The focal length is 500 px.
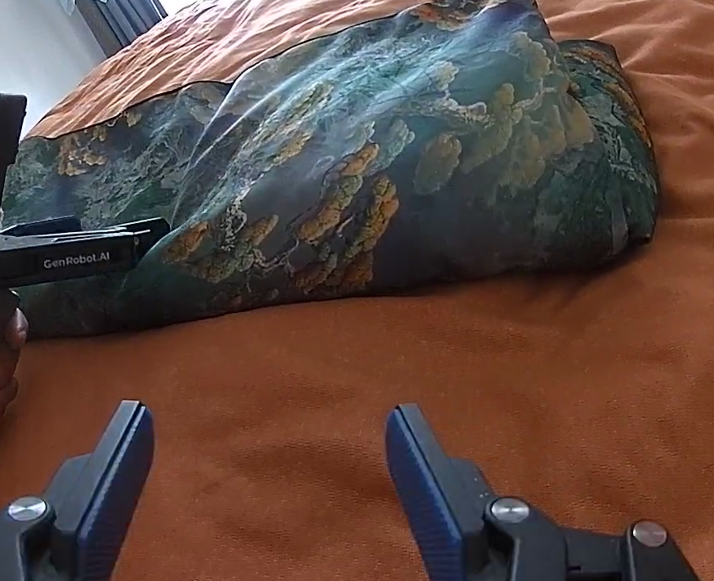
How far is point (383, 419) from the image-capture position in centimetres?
18.3

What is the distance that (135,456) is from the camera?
0.096 meters

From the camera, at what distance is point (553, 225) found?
0.200m

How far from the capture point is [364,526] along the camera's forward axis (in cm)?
15.4

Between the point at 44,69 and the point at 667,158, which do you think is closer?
the point at 667,158

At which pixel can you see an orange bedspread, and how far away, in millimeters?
[521,447], 158 millimeters

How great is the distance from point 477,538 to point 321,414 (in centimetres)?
12.3

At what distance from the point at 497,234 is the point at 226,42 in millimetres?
725

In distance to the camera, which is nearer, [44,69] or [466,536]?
[466,536]

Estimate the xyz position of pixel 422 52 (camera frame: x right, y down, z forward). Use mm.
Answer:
(48, -153, 302)

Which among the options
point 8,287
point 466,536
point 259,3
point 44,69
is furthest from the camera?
point 44,69

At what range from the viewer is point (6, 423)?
0.258m

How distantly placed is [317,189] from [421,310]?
0.254 feet

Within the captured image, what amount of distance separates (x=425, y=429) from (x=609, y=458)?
3.25 inches

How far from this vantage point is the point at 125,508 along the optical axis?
0.284ft

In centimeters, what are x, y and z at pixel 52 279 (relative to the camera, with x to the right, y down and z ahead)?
(-15.0, -0.5, 21.7)

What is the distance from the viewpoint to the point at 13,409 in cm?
26.5

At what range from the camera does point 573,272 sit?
0.204 metres
